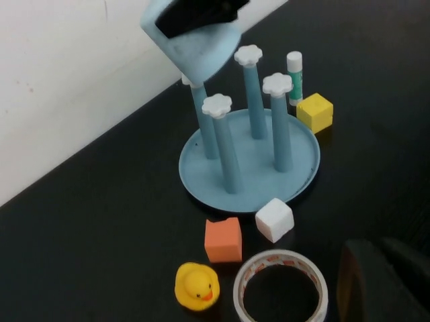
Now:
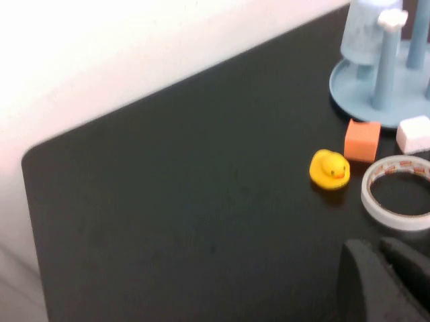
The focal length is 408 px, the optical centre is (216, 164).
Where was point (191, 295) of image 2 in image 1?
out of view
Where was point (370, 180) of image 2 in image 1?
[241, 288]
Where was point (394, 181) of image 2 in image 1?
[267, 280]
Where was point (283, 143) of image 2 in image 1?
[139, 259]
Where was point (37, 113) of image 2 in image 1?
out of view
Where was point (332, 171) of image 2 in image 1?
[197, 294]
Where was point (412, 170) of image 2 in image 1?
[282, 264]
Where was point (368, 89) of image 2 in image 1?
[219, 170]
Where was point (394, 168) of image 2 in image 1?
[263, 265]
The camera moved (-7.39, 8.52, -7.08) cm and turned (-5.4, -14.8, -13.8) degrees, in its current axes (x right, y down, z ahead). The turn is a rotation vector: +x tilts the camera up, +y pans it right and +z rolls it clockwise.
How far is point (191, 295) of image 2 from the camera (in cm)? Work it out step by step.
Same point in image 1: out of view, so can't triangulate
Depth by eye ≈ 43.8 cm
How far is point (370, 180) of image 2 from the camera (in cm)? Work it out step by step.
Same point in image 1: (241, 288)
Lens distortion: small
Without the rotation = (241, 288) rotated by (5.4, 14.8, 13.8) degrees = (321, 267)
Disparity in y = 267 - 180 = 87 px
Pixels from centre = 267 - 164 = 103 px
Depth = (focal length · move down - pixels from centre · move ahead) / disparity = (408 · 8.52 - 103 · (-7.08)) / 87 = (3476.16 - (-729.24)) / 87 = 4205.4 / 87 = 48.3 cm
